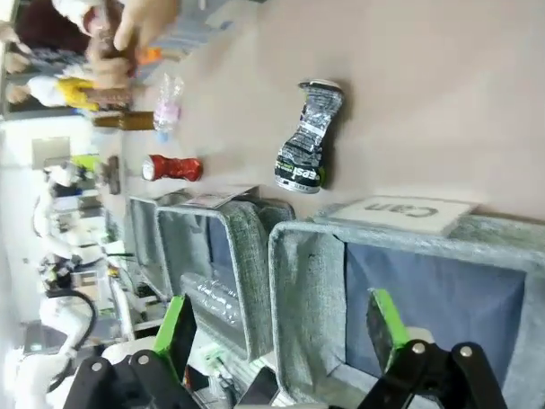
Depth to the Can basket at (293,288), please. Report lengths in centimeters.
The z-distance from the camera to the Can basket at (293,288) is 36.8 cm.
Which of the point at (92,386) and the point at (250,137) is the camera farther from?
When the point at (92,386) and the point at (250,137) are compared by camera distance, the farther is the point at (250,137).
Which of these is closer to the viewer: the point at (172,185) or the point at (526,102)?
Of the point at (172,185) and the point at (526,102), the lower depth value goes to the point at (526,102).
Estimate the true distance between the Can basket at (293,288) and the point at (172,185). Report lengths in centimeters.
The distance from the Can basket at (293,288) to the point at (172,185) is 55.9 cm.
